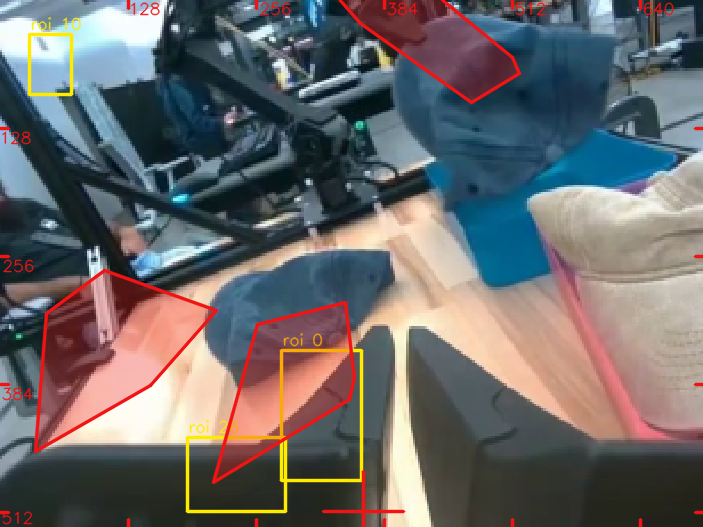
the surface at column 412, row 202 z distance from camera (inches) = 29
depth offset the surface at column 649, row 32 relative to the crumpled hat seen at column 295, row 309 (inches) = 127
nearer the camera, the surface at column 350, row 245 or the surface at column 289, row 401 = surface at column 289, row 401
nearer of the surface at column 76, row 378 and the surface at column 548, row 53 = surface at column 548, row 53
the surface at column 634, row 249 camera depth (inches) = 10
